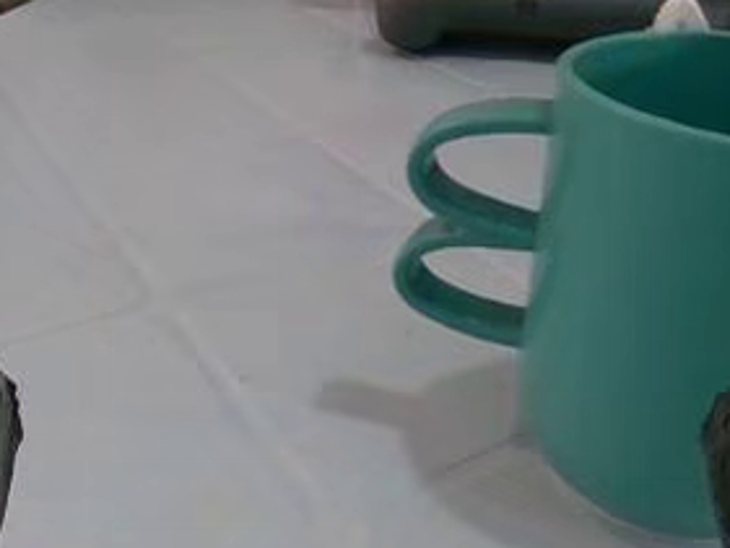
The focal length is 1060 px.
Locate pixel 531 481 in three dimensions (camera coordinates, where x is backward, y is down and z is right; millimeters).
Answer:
(-246, 48, 38)

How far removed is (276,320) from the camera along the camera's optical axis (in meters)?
0.307

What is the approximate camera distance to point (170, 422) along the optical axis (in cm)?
25.8

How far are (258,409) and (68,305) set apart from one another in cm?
7.8

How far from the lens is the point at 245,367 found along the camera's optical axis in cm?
28.2

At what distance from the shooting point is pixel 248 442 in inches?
9.94

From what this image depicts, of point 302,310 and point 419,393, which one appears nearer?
point 419,393

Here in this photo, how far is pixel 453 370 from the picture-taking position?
0.288 meters

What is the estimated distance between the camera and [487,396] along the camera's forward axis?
0.910 feet

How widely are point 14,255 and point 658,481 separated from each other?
0.213 metres

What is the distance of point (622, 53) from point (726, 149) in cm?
5.9

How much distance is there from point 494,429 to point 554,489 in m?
0.025

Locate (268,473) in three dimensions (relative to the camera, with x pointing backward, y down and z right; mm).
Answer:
(-242, 46, -23)

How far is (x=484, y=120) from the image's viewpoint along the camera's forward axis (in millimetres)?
224

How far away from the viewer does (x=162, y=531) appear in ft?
0.726

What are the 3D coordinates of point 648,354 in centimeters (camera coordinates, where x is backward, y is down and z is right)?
(-21.0, 1.6, 5.5)

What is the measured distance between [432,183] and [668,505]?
0.278 feet

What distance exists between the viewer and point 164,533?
22.1cm

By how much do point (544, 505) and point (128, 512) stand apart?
0.093m
